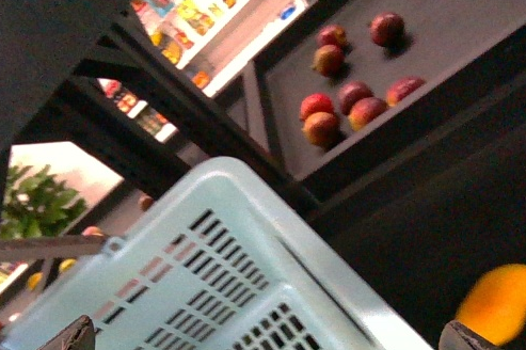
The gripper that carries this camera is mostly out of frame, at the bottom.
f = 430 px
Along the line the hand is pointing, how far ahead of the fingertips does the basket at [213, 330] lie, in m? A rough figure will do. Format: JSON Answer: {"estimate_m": 0.30}
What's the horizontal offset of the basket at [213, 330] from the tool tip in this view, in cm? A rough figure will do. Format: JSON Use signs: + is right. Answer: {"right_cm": -3}
